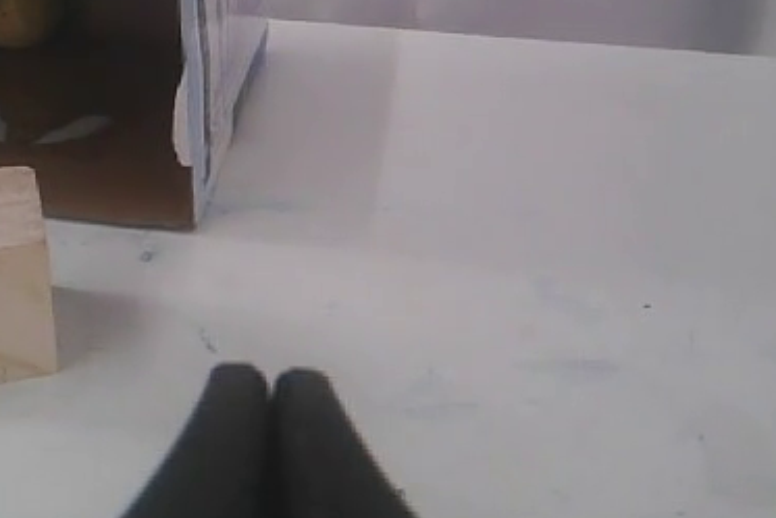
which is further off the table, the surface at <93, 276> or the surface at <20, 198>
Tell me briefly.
The surface at <20, 198> is higher.
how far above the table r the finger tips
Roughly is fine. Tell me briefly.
The drop is 181 millimeters.
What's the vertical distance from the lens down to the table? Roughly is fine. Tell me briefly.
The camera is at 268 millimeters.
